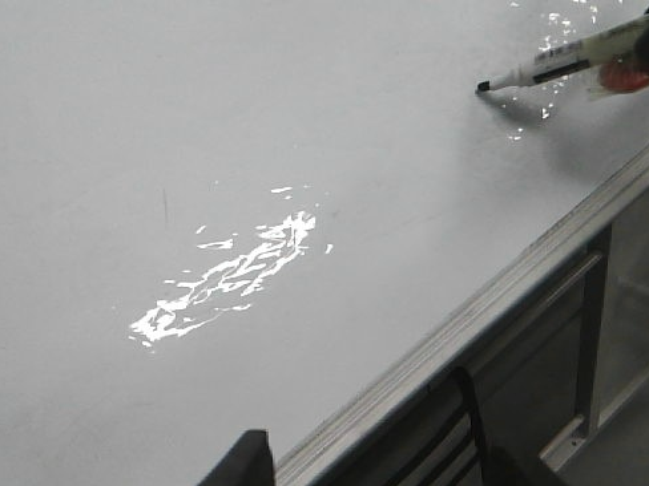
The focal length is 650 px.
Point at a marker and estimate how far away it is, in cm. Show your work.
Position in the image: (597, 49)
Opposite edges: (479, 91), (644, 31)
Size in pixels = √((644 − 479)² + (91 − 31)²) = 176 px
Physical size ≈ 8.7 cm
Depth = focal length × physical size / size in pixels = 650 × 8.7 / 176 = 32.1 cm
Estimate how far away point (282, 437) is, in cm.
30.8
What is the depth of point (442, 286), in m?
0.344
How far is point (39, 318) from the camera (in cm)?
26.1
